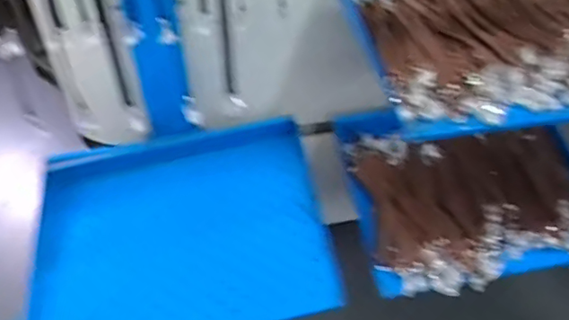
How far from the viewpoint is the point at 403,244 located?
4.100 feet

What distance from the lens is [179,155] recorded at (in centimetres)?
140.5

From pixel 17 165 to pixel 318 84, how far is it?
131.2cm

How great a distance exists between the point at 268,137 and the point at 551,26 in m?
0.682

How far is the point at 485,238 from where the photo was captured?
48.70 inches

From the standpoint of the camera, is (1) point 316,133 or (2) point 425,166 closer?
(2) point 425,166

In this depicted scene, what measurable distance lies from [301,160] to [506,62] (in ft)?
1.794

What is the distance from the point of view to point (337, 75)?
4.707 ft

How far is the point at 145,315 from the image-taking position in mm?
1155

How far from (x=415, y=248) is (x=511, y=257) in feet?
0.759

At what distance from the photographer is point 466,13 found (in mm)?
1100

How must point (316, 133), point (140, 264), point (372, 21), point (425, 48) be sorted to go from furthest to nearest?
point (316, 133), point (140, 264), point (372, 21), point (425, 48)

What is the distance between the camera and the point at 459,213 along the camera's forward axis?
1.284m

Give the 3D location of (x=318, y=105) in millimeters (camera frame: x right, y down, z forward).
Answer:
(91, -145, 1518)

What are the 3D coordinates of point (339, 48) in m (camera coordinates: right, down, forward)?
(0.135, -0.270, 1.376)

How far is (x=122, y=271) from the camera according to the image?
123.3 cm

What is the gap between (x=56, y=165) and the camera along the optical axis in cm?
137.5

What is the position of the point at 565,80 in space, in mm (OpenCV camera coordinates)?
(500, -141, 963)

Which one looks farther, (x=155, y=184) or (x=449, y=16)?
(x=155, y=184)

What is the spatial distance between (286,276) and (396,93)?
0.461 meters

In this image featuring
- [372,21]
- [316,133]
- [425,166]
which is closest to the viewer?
[372,21]

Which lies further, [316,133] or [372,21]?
[316,133]

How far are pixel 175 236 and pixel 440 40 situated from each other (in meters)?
0.710
